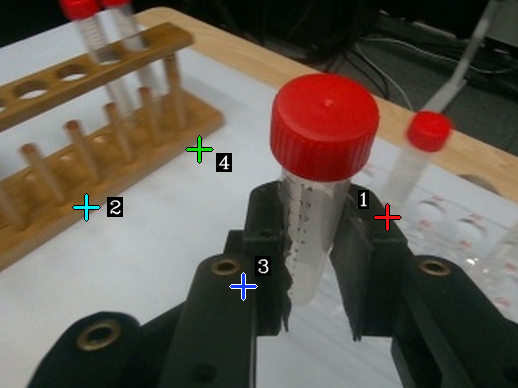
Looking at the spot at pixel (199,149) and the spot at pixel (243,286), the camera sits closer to the spot at pixel (243,286).
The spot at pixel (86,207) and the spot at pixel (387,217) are 26 centimetres apart.
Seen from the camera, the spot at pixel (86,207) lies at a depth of 28 centimetres.
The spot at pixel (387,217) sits 8 centimetres from the camera.
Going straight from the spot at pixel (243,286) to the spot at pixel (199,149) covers 29 centimetres.
